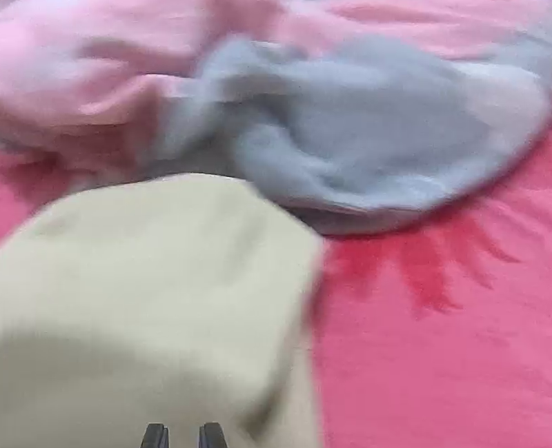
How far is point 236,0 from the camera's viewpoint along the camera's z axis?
314mm

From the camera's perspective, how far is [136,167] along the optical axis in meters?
0.396

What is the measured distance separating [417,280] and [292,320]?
0.090 m

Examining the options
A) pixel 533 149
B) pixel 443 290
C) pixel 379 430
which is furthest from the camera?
pixel 533 149

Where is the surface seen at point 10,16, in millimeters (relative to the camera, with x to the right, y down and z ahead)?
(-169, -149, 296)

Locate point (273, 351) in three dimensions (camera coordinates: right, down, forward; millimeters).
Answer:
(-1, 58, 231)

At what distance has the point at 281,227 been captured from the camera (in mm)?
298

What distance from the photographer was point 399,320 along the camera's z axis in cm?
27.8

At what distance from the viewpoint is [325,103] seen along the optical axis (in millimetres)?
319

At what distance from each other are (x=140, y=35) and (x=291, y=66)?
0.319 ft

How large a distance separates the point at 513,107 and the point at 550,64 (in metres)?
0.079

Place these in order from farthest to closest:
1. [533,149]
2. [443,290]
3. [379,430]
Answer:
[533,149], [443,290], [379,430]

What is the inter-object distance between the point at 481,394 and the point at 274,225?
0.486 ft

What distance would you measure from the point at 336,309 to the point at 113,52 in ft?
0.689

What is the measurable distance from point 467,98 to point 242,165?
0.158 m

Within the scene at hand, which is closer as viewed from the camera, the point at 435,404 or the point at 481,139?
the point at 435,404

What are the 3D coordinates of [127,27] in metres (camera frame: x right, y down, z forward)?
(-0.090, -0.130, 0.307)

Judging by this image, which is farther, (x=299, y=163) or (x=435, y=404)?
(x=299, y=163)

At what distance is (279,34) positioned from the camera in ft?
1.029

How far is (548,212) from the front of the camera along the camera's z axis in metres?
0.320

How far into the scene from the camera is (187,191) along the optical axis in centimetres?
30.7

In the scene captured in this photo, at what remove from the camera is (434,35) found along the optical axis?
1.158 feet

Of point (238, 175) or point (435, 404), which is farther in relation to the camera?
point (238, 175)
